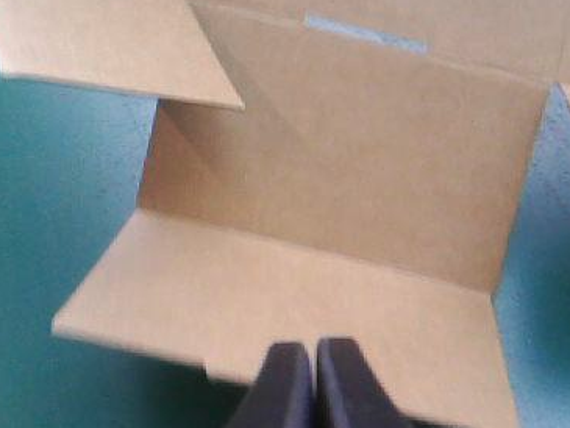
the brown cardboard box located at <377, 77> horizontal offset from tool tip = Right 3.2cm
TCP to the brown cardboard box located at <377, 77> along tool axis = 22.9cm
